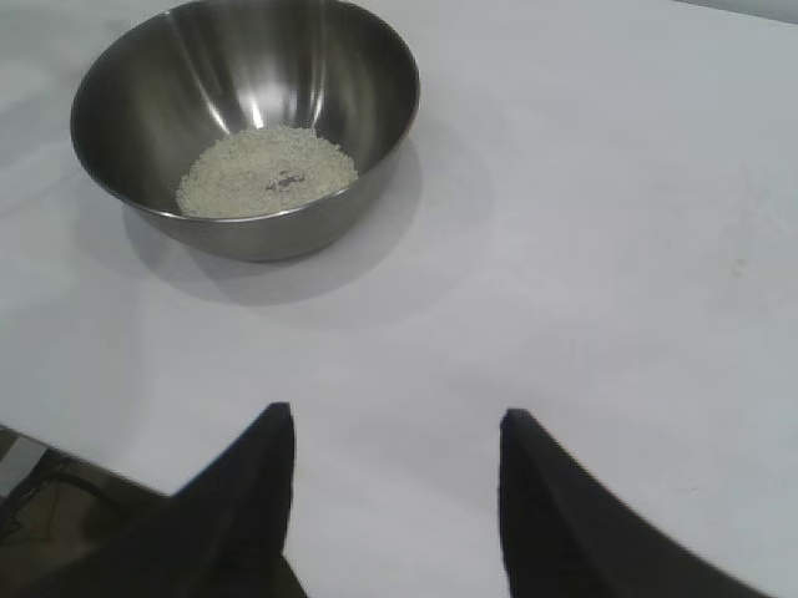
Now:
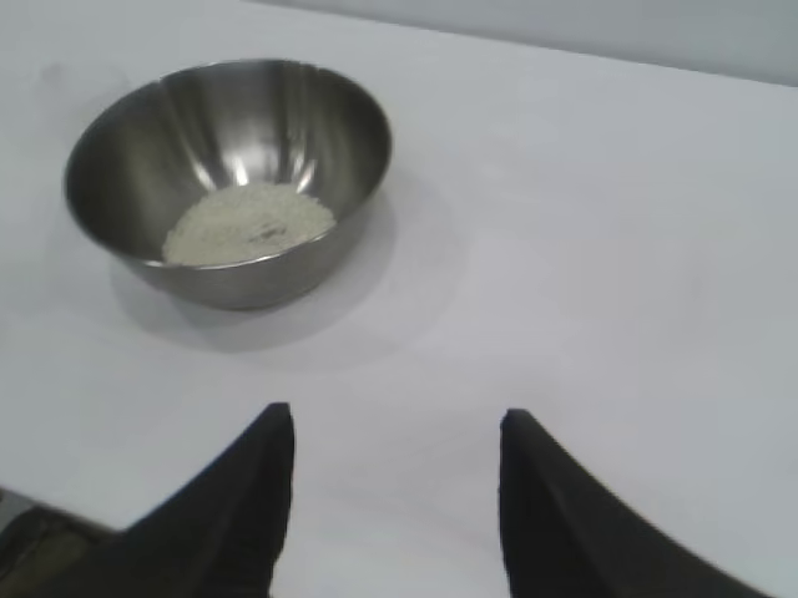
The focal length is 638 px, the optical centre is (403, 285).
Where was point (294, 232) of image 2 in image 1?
[315, 180]
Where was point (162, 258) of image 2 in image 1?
[176, 205]
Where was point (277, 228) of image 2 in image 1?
[296, 175]
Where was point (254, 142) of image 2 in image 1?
[271, 81]
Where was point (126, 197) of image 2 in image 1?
[137, 140]
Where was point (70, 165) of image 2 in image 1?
[77, 104]
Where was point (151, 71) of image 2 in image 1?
[161, 0]
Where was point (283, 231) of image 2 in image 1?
[303, 178]
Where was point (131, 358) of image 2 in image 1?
[146, 310]
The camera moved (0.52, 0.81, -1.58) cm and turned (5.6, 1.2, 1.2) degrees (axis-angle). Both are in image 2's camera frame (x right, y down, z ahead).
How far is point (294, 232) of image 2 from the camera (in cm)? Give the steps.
Match in image 1: (315, 180)
Lens distortion: small
With the camera's turn undone = (315, 180) rotated by (-5.6, -1.2, -1.2) degrees = (301, 245)
Shift in y = 245 - 232 = 13 px
Pixels from centre = 245 - 285 = -40 px
Depth = (focal length * move down - pixels from centre * move ahead) / shift = (638 * 0.81 - (-40) * (-1.58)) / 13 = (516.78 - 63.2) / 13 = 453.58 / 13 = 34.9 cm
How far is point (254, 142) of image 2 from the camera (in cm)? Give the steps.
Match in image 1: (271, 81)
Lens distortion: small
With the camera's turn undone = (271, 81) rotated by (-5.6, -1.2, -1.2) degrees = (257, 150)
Shift in y = 150 - 142 = 8 px, too small to triangulate
Depth ≈ 37.6 cm
